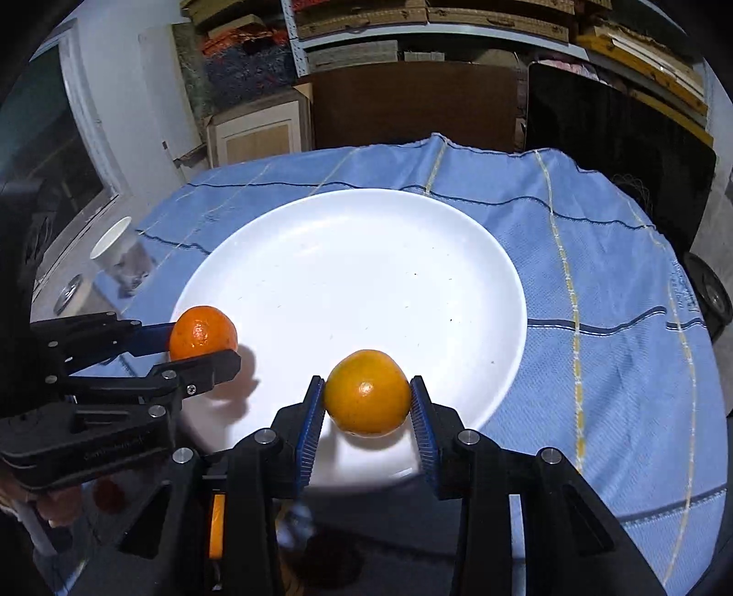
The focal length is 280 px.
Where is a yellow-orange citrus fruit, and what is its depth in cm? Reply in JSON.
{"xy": [367, 396], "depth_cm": 10.9}
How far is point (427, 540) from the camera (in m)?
0.11
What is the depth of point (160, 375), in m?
0.10
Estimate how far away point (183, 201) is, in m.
0.43
